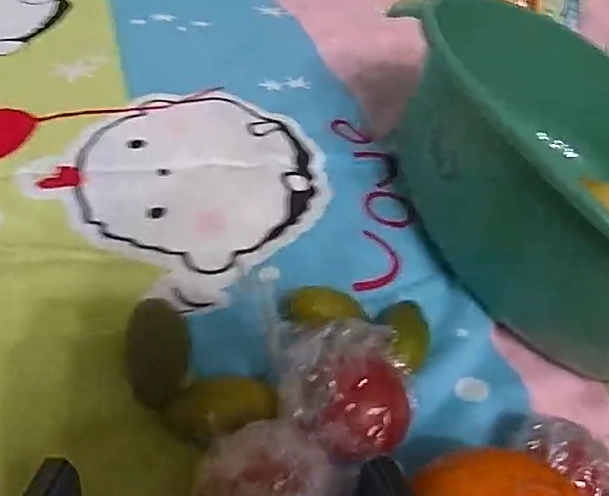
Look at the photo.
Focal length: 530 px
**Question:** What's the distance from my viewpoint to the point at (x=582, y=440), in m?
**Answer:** 0.143 metres.

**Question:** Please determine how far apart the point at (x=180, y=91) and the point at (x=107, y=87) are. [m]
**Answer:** 0.035 metres.

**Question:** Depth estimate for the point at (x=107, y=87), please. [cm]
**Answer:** 23.4 centimetres.

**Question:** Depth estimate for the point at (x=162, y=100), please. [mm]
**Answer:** 237 millimetres.

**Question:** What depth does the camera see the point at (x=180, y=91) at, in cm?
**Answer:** 24.5 centimetres.

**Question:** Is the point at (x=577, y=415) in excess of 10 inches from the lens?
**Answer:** Nope.

